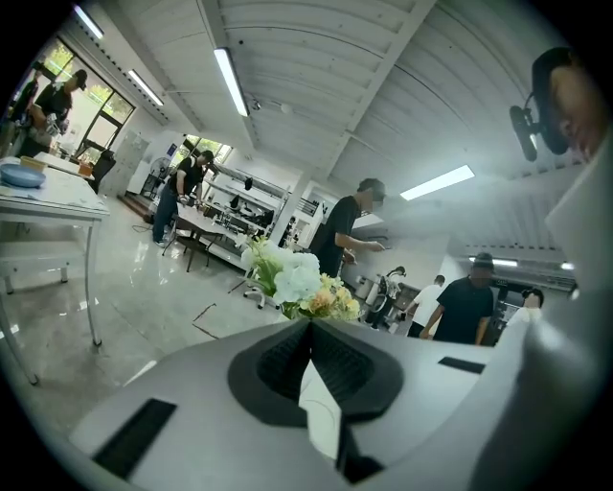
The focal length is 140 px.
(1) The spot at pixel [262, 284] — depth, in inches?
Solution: Looking through the camera, the spot at pixel [262, 284] is about 10.5 in away.
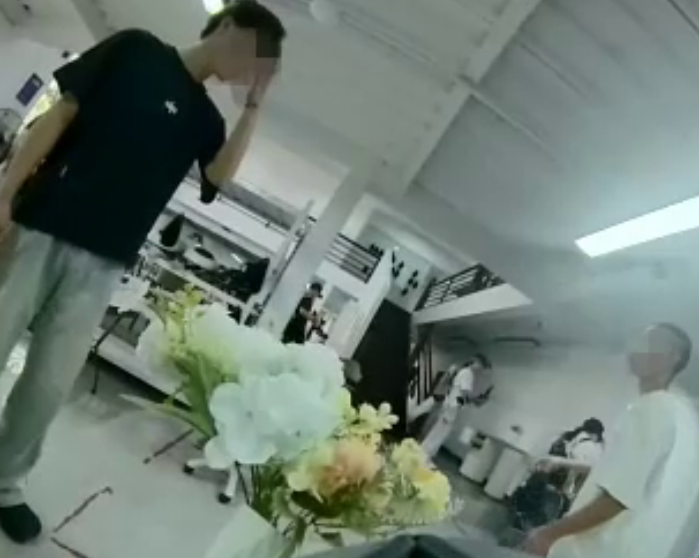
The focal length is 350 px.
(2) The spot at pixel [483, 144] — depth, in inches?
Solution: Looking through the camera, the spot at pixel [483, 144] is about 97.6 in away.
